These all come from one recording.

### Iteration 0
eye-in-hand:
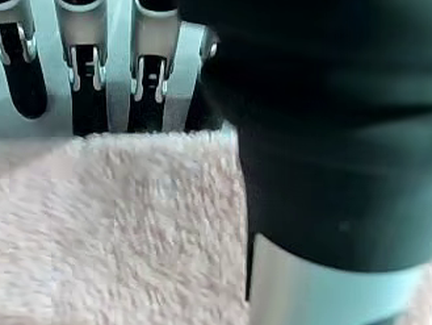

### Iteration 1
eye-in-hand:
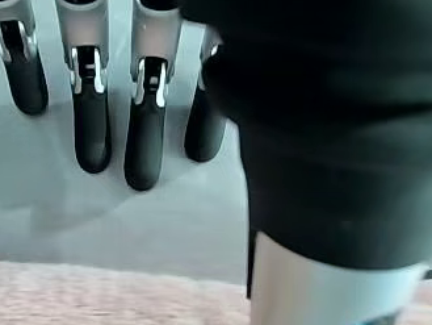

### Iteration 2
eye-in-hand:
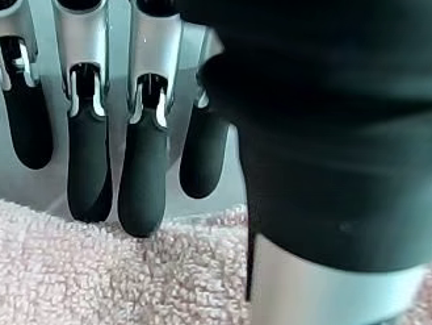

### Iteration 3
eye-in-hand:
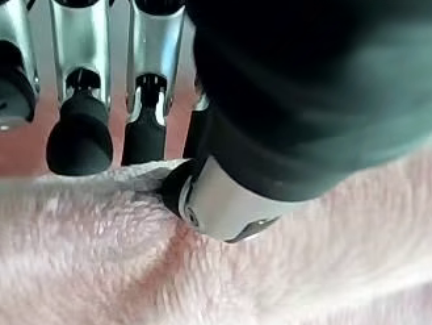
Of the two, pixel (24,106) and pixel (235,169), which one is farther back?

pixel (24,106)

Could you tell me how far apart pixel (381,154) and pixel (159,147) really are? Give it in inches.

3.4 inches

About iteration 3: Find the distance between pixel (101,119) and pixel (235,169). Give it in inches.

2.8 inches

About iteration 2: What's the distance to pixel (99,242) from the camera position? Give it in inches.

5.0 inches

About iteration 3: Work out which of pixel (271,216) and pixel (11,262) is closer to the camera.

pixel (271,216)

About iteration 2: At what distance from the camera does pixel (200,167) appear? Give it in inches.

5.5 inches

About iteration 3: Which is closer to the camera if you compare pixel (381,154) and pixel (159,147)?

pixel (381,154)

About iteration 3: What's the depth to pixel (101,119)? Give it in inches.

5.4 inches

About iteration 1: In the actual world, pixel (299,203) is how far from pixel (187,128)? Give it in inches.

3.4 inches

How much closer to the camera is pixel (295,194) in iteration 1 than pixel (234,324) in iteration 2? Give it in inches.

1.6 inches

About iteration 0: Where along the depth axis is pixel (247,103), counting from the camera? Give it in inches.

2.5 inches

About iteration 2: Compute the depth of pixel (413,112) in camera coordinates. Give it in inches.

2.2 inches

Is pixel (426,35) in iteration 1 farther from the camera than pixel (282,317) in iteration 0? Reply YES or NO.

NO

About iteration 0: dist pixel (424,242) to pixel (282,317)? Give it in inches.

1.2 inches

